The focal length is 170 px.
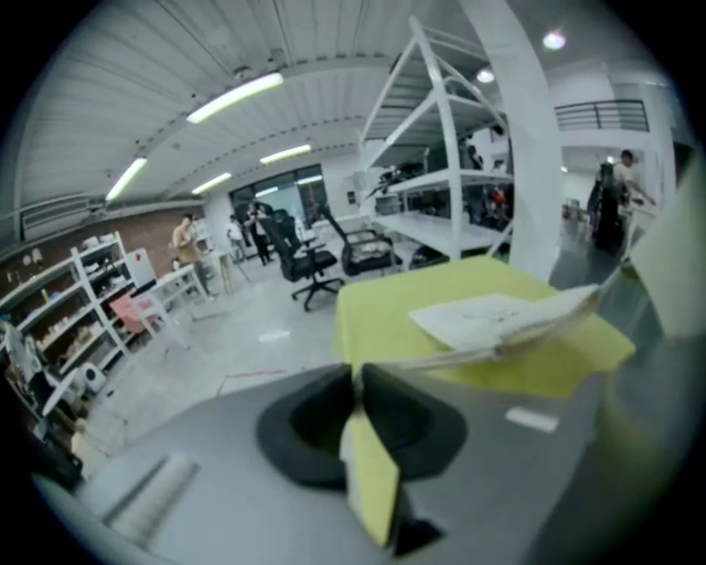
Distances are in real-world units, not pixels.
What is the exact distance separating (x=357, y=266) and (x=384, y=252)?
0.947 ft

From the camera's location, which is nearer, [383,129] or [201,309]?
[383,129]

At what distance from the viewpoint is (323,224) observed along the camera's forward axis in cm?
217.7

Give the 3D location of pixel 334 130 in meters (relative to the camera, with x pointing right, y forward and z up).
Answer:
(-0.446, 3.063, 3.582)

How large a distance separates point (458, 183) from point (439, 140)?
1.026 meters

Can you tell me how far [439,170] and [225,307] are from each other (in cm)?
308.4

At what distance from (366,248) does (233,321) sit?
5.962 ft

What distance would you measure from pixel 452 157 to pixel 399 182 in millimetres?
978

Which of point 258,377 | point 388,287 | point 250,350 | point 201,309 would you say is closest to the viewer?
point 388,287

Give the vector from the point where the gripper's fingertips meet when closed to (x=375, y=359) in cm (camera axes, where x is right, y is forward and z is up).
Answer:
(3.2, 17.6, -8.5)

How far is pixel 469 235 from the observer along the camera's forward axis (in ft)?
3.322

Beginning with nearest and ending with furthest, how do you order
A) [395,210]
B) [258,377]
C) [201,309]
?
[258,377] → [201,309] → [395,210]

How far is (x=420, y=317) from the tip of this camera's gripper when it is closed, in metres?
0.283

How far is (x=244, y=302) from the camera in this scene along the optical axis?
2.187m

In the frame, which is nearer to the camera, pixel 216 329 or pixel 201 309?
pixel 216 329

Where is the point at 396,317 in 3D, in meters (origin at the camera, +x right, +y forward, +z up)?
(0.100, 0.378, -0.080)

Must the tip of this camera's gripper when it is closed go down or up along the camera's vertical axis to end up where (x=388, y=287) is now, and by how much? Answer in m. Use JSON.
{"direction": "up", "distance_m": 0.041}

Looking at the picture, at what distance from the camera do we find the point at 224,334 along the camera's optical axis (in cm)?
154.2

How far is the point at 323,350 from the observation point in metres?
1.209

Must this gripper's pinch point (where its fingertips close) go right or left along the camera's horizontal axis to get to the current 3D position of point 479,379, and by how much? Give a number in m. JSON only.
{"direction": "right", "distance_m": 0.192}

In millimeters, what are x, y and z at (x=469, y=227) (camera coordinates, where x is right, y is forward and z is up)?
(973, 1196, 469)

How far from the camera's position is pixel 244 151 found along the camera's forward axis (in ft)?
9.341

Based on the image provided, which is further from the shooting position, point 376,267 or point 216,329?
point 216,329

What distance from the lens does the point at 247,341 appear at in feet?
4.616

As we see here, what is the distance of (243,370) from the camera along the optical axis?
1.091m

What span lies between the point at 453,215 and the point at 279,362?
4.937 ft

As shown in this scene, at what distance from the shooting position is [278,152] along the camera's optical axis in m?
3.109
